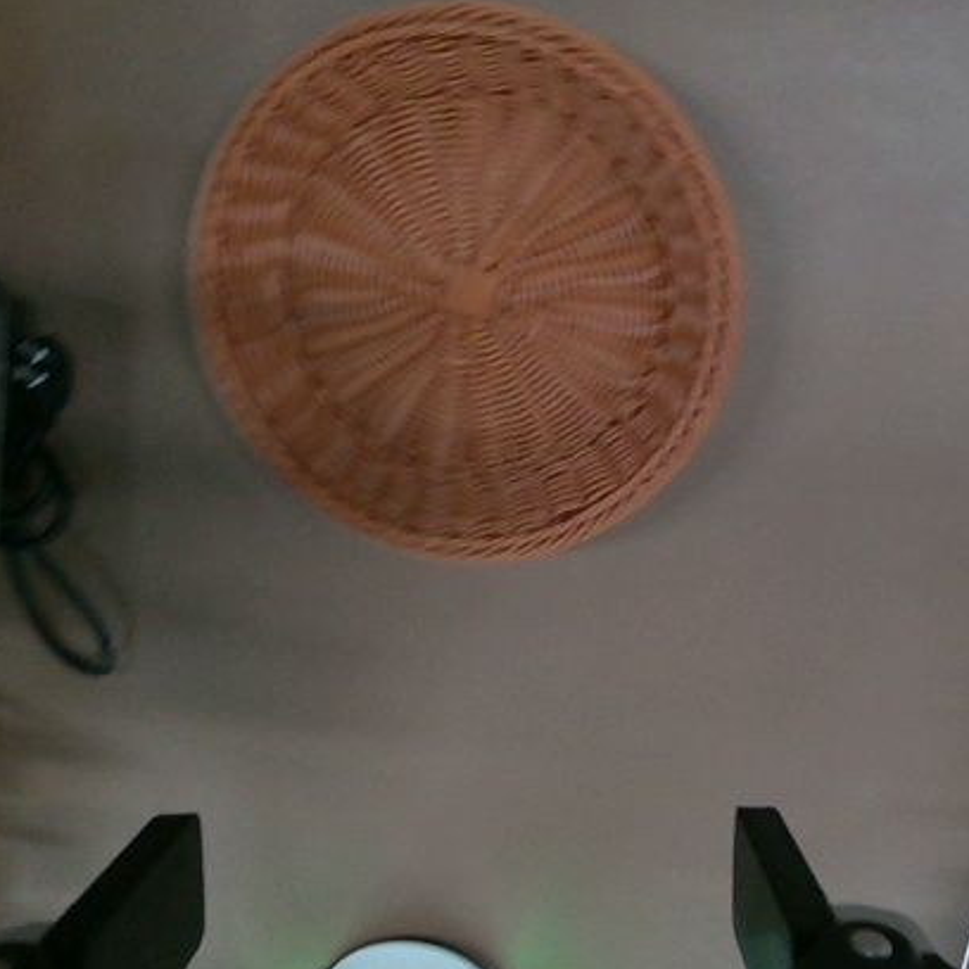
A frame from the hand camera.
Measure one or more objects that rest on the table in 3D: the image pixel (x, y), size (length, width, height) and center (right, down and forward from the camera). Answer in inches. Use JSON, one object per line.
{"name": "round wicker basket", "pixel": [466, 276], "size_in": [11.1, 11.1, 2.1], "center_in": [-0.3, -4.2, 20.2]}

